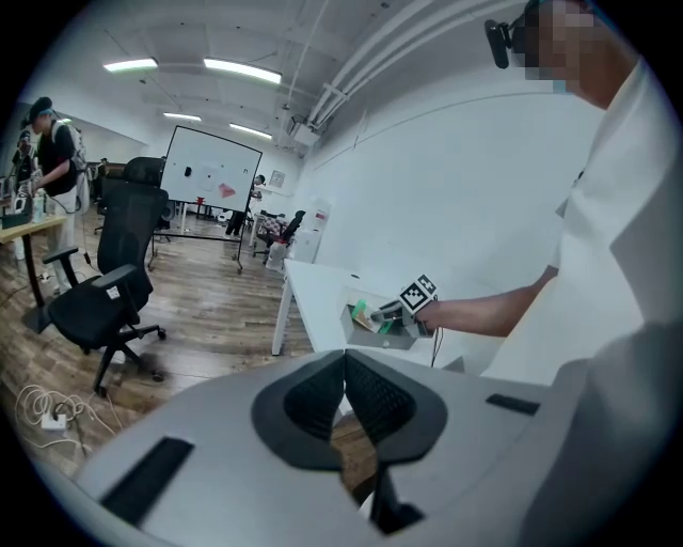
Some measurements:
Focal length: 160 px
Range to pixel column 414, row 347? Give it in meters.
0.523 m
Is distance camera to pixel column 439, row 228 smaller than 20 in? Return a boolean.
false
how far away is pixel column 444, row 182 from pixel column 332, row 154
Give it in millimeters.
2434 mm
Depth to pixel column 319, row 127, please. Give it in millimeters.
2410 mm
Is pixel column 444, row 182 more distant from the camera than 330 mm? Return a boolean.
true
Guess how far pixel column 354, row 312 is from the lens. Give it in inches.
19.9 in
